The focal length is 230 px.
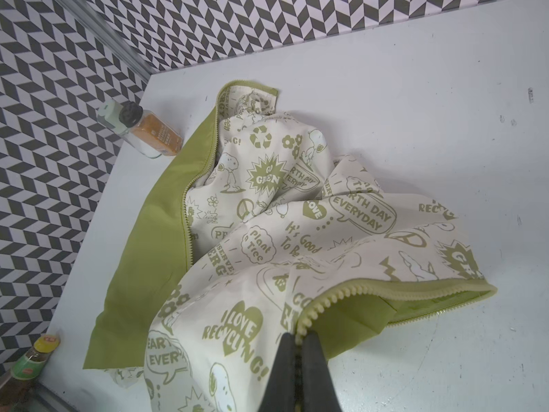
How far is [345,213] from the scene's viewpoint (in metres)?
0.25

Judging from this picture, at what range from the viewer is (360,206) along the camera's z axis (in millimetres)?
246

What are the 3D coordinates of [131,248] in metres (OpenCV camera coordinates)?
(-0.234, 0.066, 0.389)

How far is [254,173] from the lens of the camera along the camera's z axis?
0.33 m

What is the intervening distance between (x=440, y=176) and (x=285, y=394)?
0.31 meters

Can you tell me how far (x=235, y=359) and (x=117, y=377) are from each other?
0.40 m

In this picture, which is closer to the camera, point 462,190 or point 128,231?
point 462,190

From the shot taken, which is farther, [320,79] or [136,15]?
[136,15]

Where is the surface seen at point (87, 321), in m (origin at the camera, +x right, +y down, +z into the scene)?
(-0.371, 0.215, 0.472)

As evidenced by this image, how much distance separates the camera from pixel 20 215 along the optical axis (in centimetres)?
51.5

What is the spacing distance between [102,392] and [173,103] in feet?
1.87

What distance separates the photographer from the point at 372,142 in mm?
326

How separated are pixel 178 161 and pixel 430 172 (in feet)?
1.32

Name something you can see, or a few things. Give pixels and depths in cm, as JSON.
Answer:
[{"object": "jacket", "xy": [262, 214], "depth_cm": 28.5}]

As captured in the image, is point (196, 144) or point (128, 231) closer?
point (196, 144)

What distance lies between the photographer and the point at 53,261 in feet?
1.84

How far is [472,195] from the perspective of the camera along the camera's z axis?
0.25 meters

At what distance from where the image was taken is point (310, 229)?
25.5 centimetres
